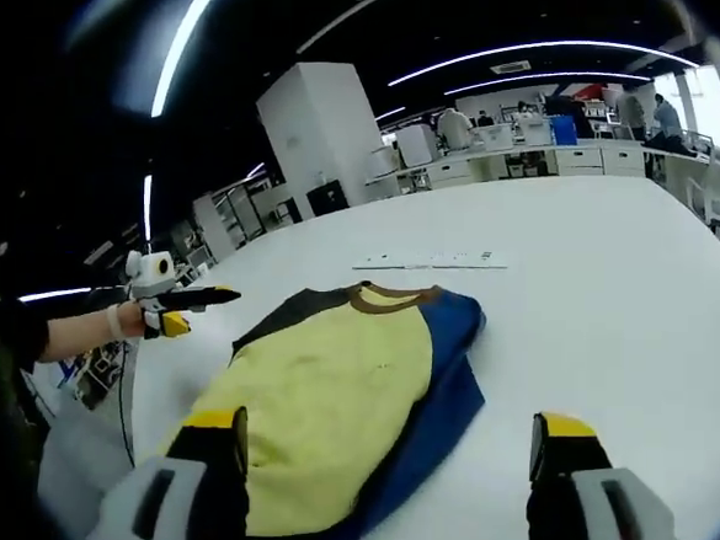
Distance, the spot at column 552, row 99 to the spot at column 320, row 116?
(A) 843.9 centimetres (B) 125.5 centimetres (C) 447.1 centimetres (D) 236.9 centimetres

C

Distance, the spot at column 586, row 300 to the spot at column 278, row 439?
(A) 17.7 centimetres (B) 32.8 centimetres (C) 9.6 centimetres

B

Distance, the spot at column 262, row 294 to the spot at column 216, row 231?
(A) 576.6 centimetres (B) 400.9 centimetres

A

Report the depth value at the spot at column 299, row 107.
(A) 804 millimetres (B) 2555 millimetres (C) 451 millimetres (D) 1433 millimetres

B

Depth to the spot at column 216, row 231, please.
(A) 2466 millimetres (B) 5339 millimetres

B

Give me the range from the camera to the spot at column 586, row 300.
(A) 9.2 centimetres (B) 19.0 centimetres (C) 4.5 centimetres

B

